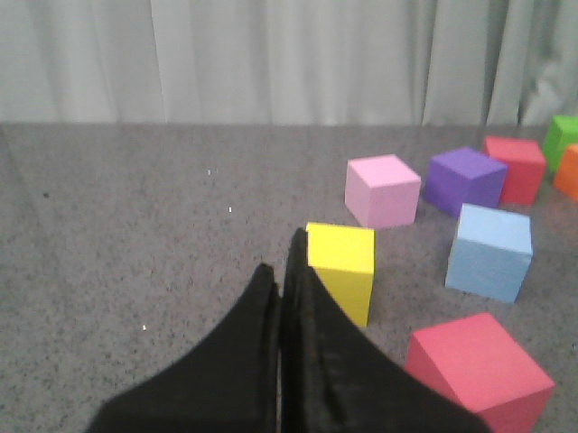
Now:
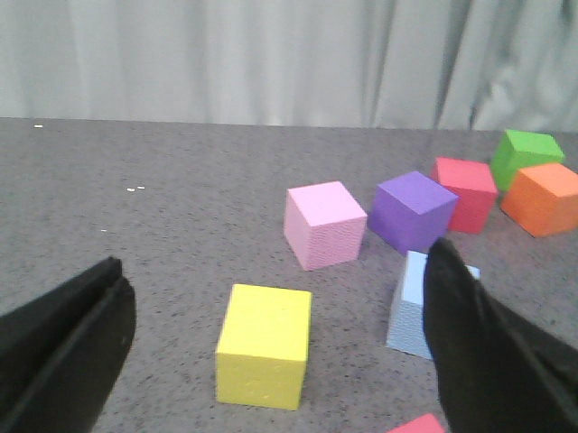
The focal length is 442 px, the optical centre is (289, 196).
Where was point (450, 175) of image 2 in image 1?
[499, 150]
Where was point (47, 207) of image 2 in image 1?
[141, 184]
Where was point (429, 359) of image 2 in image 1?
[487, 297]
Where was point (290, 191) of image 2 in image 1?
[349, 163]
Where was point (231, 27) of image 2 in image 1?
[293, 36]
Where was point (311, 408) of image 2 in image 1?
[378, 326]
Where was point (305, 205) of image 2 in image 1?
[364, 171]
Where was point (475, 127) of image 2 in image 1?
[524, 122]
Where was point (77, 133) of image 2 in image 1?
[160, 132]
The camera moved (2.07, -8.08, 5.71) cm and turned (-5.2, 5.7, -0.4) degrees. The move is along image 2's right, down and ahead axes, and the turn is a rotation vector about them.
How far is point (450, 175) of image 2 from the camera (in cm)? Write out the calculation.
Same point in image 1: (499, 150)
Lens distortion: small
With the camera's turn undone = (499, 150) rotated by (5.2, -5.7, 0.4) degrees = (450, 113)
Disparity in y = 113 − 175 = -62 px
Pixels from centre = 113 − 196 = -83 px
Depth = (focal length × move down − pixels from centre × move ahead) / disparity = (442 × (-8.08) − (-83) × 5.71) / (-62) = (-3571.36 − (-473.93)) / (-62) = -3097.43 / (-62) = 50.0 cm
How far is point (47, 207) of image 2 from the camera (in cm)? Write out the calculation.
Same point in image 1: (141, 184)
Lens distortion: small
With the camera's turn undone = (141, 184) rotated by (5.2, -5.7, 0.4) degrees = (89, 141)
Disparity in y = 141 − 207 = -66 px
Pixels from centre = 141 − 196 = -55 px
Depth = (focal length × move down − pixels from centre × move ahead) / disparity = (442 × (-8.08) − (-55) × 5.71) / (-66) = (-3571.36 − (-314.05)) / (-66) = -3257.31 / (-66) = 49.4 cm
